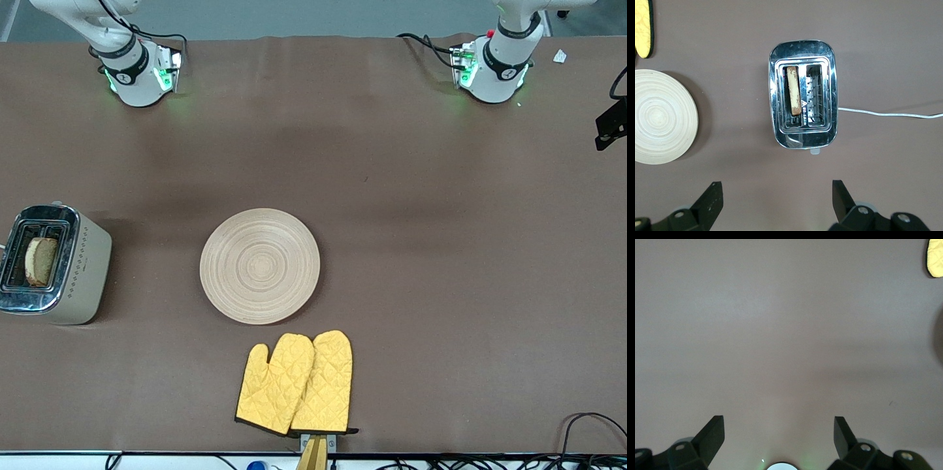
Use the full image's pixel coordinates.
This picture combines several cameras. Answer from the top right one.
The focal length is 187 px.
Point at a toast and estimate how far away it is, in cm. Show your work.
Position in the image: (794, 90)
Edge pixels: (791, 66), (797, 115)
Size in the image = sqrt((797 - 791)**2 + (115 - 66)**2) = 49 px
Real size ~ 10.9 cm
Depth = focal length * real size / size in the image = 187 * 10.9 / 49 = 41.6 cm
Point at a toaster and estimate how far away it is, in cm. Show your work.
Position in the image: (803, 132)
Edge pixels: (800, 40), (809, 149)
Size in the image = sqrt((809 - 800)**2 + (149 - 40)**2) = 109 px
Real size ~ 24.7 cm
Depth = focal length * real size / size in the image = 187 * 24.7 / 109 = 42.4 cm
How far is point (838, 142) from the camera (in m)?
0.61
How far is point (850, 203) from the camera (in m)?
0.12
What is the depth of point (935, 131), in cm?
60.3
